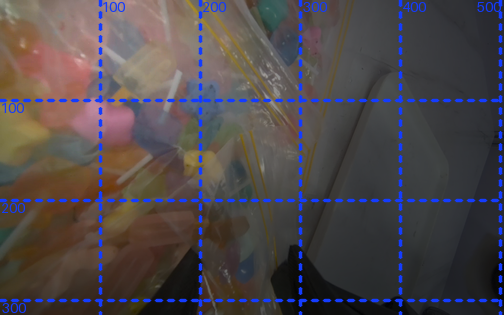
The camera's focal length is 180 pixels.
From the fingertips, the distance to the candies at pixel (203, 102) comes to 8.1 centimeters.
